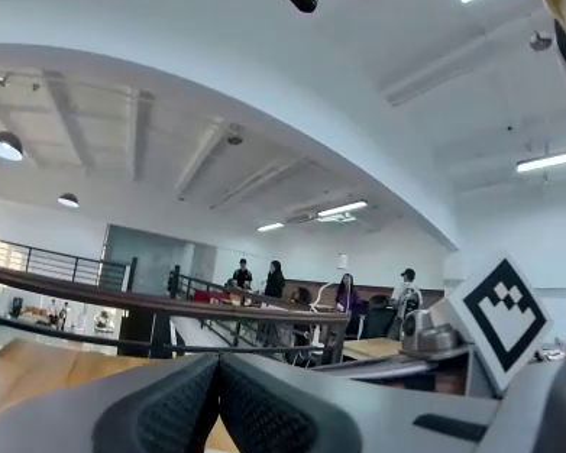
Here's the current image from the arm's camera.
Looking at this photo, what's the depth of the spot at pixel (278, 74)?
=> 1650 millimeters.
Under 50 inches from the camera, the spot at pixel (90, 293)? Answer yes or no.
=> Yes.
